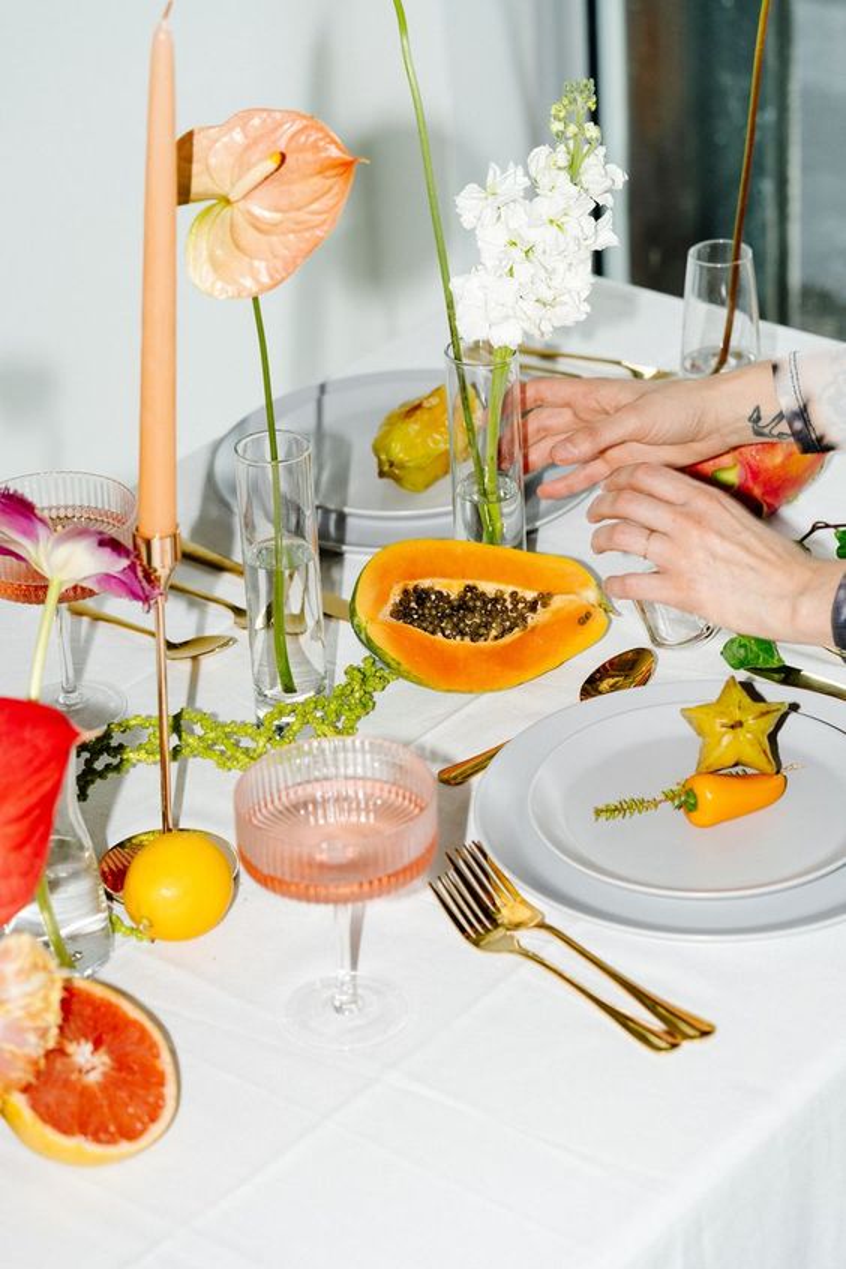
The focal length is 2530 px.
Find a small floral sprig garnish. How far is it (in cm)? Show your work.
Location: (233, 735)
Opposite edges: (83, 765), (395, 678)
Span in the image = sqrt((395 - 83)**2 + (765 - 678)**2) = 324 px
Real span ~ 18.9 cm
Depth = focal length * real span / span in the image = 2530 * 18.9 / 324 = 147.6 cm
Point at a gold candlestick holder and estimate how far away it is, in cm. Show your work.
Location: (125, 851)
Opposite edges: (119, 899), (167, 536)
Span in the image = sqrt((167 - 119)**2 + (899 - 536)**2) = 366 px
Real span ~ 18.8 cm
Depth = focal length * real span / span in the image = 2530 * 18.8 / 366 = 130.0 cm
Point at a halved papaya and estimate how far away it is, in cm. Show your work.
Location: (473, 614)
Opposite edges: (350, 608), (605, 617)
Span in the image = sqrt((605 - 350)**2 + (617 - 608)**2) = 255 px
Real span ~ 15.6 cm
Depth = focal length * real span / span in the image = 2530 * 15.6 / 255 = 154.8 cm
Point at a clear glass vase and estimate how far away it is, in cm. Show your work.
Location: (281, 569)
Opposite edges: (266, 431), (290, 701)
Span in the image = sqrt((290 - 266)**2 + (701 - 431)**2) = 271 px
Real span ~ 15.7 cm
Depth = focal length * real span / span in the image = 2530 * 15.7 / 271 = 146.6 cm
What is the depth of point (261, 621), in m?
1.477
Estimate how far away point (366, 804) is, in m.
1.263
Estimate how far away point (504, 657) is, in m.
1.526
